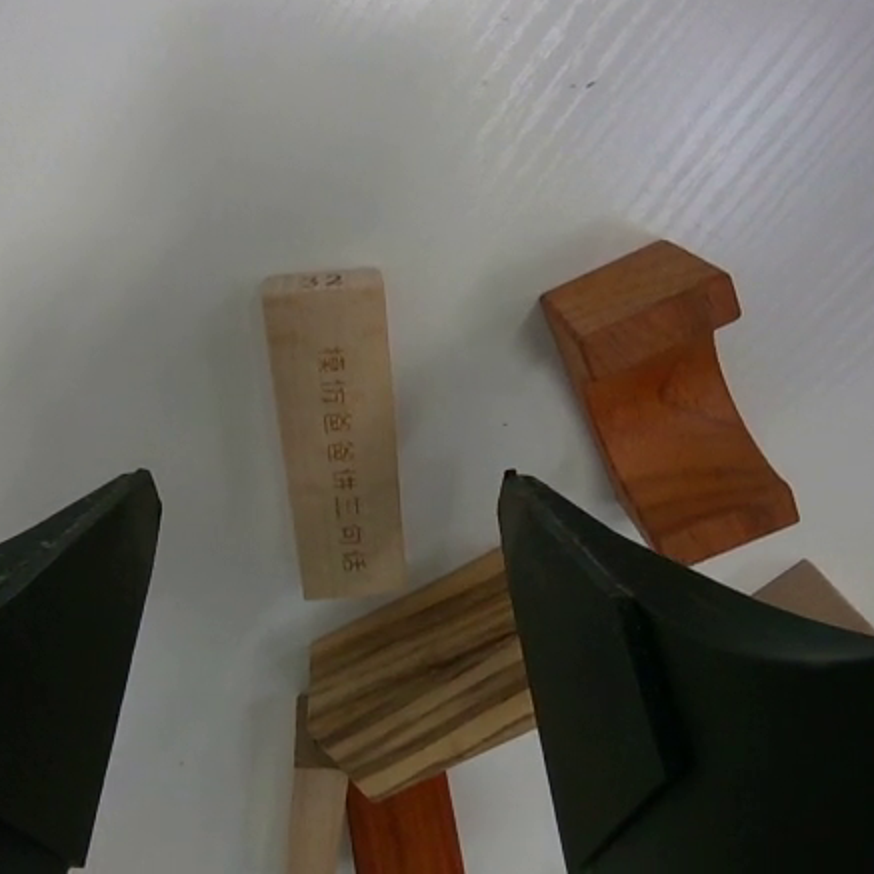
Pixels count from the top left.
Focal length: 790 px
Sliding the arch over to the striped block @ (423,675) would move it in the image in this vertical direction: down.
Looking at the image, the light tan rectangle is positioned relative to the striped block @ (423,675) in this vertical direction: up.
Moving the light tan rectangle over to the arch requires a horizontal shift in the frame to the right.
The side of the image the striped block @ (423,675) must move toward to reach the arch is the right.
